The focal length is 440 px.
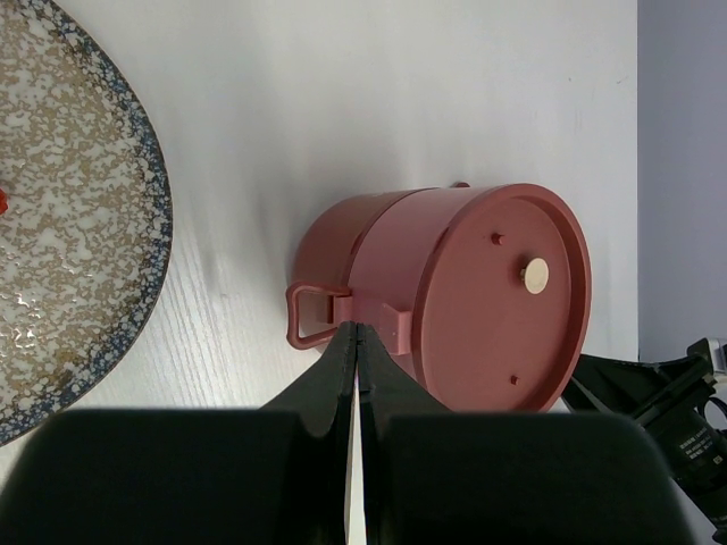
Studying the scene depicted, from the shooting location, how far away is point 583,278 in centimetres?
27.9

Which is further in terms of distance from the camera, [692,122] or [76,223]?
[692,122]

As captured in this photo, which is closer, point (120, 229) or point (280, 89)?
point (120, 229)

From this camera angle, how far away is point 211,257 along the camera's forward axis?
31.1 centimetres

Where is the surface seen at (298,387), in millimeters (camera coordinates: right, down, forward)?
(-14, 22, 90)

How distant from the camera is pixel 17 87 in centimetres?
23.6

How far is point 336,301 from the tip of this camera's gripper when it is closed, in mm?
104

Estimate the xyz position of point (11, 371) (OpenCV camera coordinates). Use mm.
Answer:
(-200, 54, 248)

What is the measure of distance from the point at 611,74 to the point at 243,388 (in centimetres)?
57.9

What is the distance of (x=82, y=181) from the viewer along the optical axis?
256mm

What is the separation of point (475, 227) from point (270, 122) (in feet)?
0.598

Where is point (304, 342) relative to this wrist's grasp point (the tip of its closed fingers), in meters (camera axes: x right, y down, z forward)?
(-0.031, 0.017, 0.097)

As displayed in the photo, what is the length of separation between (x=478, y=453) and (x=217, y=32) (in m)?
0.336

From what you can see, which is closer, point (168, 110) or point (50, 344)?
point (50, 344)

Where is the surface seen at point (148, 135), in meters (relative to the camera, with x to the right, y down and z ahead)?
(-0.130, -0.084, 0.262)

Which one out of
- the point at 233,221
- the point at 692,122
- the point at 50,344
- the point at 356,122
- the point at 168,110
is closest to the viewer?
the point at 50,344

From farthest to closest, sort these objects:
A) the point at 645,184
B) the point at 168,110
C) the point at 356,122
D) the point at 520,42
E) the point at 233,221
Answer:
the point at 645,184, the point at 520,42, the point at 356,122, the point at 233,221, the point at 168,110

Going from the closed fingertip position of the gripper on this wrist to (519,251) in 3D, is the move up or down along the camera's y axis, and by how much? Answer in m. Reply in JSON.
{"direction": "up", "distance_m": 0.034}

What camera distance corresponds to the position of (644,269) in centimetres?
72.8

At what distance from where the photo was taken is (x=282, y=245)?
34.0cm

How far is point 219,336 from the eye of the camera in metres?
0.321

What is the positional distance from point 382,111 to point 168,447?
0.377 meters

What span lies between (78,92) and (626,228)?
655mm

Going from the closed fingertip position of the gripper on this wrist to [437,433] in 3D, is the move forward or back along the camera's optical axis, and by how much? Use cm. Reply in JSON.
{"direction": "back", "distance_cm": 11.7}

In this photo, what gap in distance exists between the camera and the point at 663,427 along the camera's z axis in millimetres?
378

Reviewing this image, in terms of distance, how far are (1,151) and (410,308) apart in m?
0.233

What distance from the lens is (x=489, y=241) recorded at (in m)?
0.234
